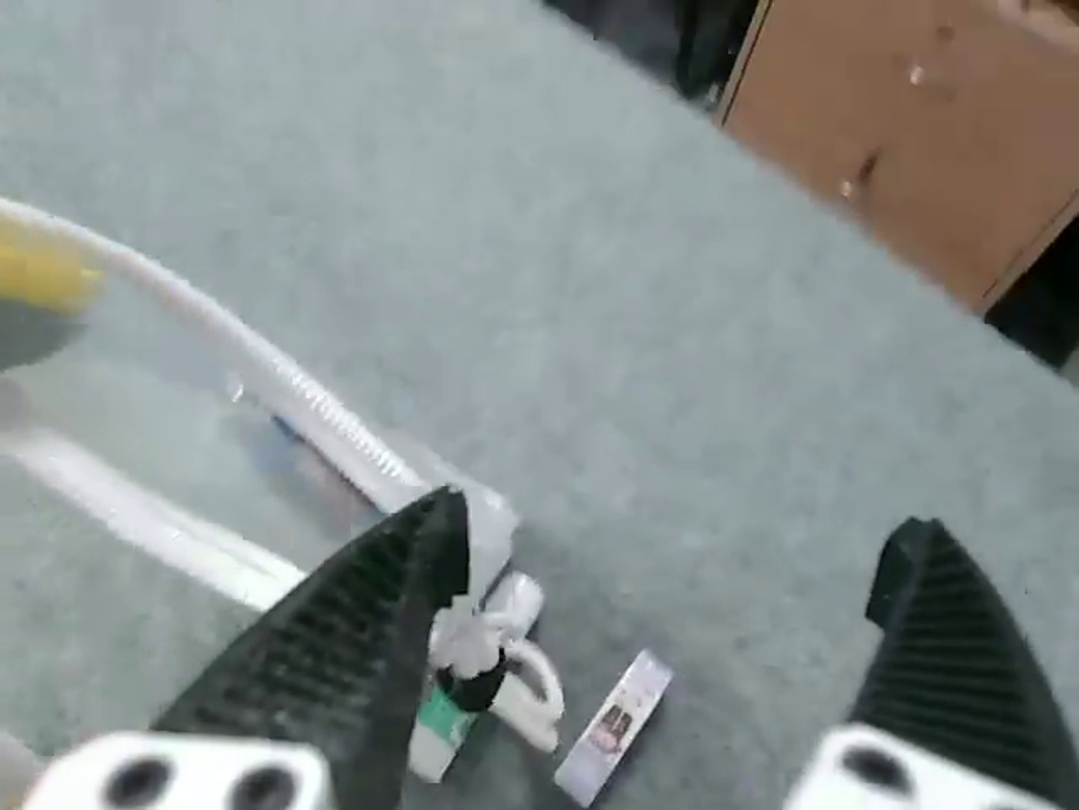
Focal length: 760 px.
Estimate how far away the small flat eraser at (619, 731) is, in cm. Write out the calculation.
Actual size ≈ 1.7 cm
Edge pixels: (596, 715), (633, 741)
Apparent size = √((633 - 596)² + (741 - 715)²) = 45 px
Distance = focal length × actual size / apparent size = 760 × 1.7 / 45 = 28.7 cm
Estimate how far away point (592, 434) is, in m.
0.379
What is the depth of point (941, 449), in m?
0.397
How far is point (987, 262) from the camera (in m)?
1.071
